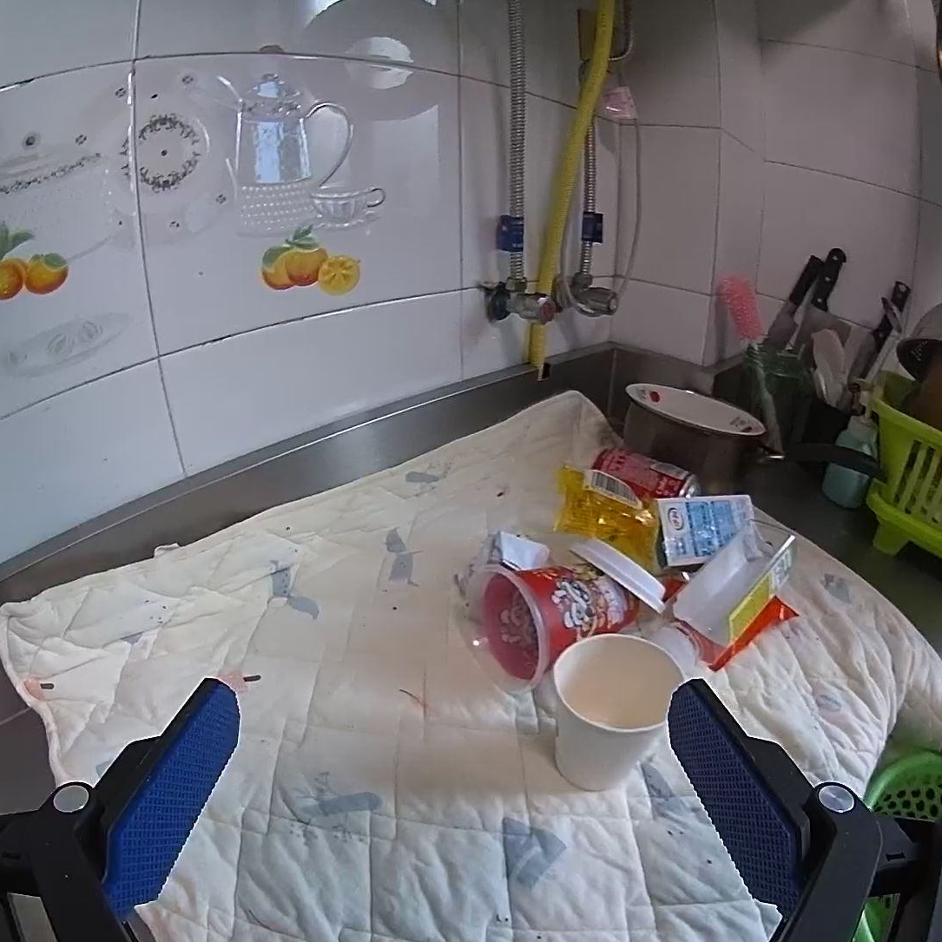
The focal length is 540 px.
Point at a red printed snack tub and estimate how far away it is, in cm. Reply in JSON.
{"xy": [537, 613], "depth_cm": 32.5}
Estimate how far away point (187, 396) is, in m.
0.38
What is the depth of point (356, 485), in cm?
51.3
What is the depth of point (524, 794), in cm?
30.0
